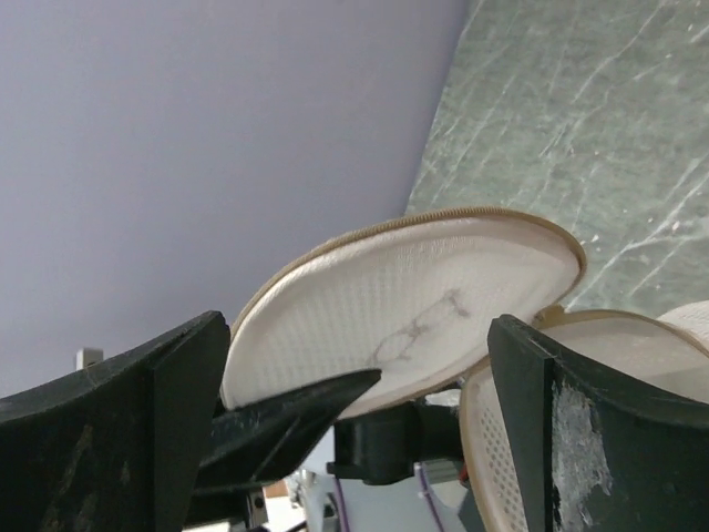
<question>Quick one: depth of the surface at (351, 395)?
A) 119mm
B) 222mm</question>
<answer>B</answer>
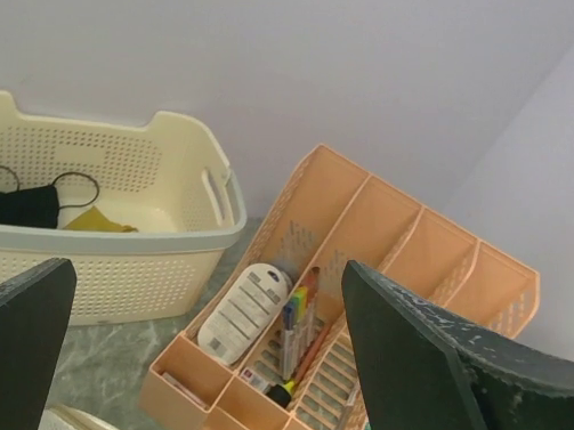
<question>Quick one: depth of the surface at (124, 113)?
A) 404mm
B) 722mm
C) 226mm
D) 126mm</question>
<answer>B</answer>
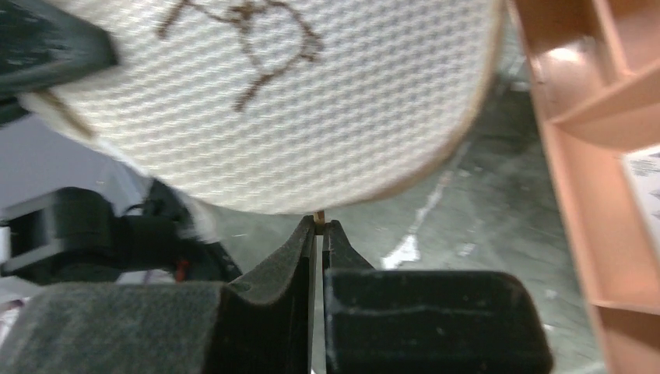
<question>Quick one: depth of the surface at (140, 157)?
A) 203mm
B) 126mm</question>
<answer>B</answer>
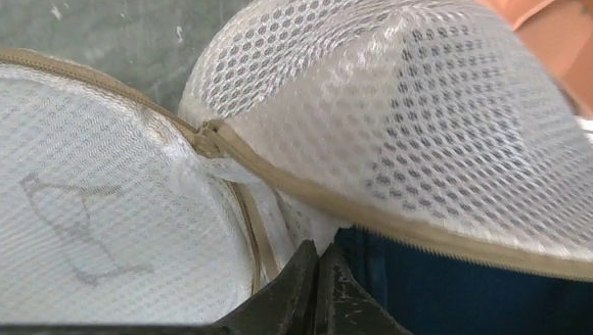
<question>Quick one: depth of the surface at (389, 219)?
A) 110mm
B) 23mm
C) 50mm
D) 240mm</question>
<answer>A</answer>
